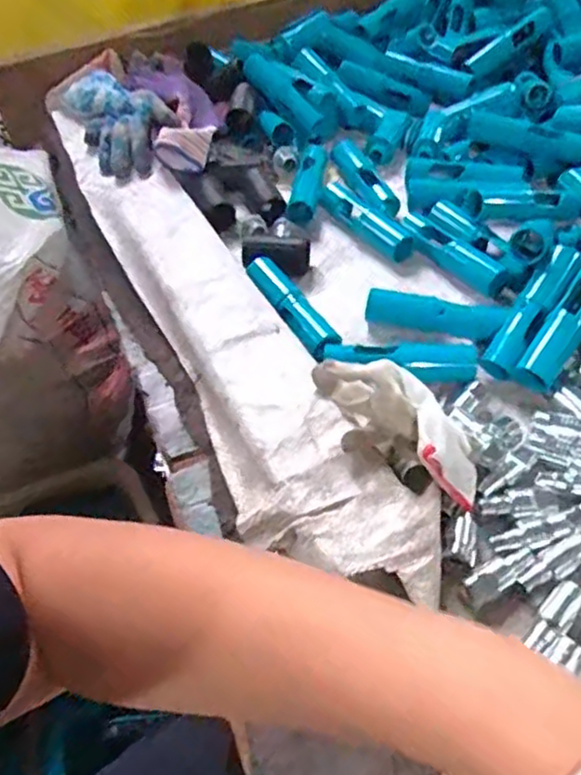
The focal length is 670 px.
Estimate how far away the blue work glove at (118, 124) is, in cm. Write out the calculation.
Edges: (58, 97), (152, 151)
Physical size ~ 12.3 cm
Size in pixels = sqrt((152 - 58)**2 + (151 - 97)**2) = 108 px
Distance from the camera = focal length * physical size / size in pixels = 670 * 12.3 / 108 = 76.3 cm
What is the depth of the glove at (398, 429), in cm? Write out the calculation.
Edges: (320, 362), (471, 509)
Physical size ~ 14.4 cm
Size in pixels = sqrt((471 - 320)**2 + (509 - 362)**2) = 211 px
Distance from the camera = focal length * physical size / size in pixels = 670 * 14.4 / 211 = 45.7 cm
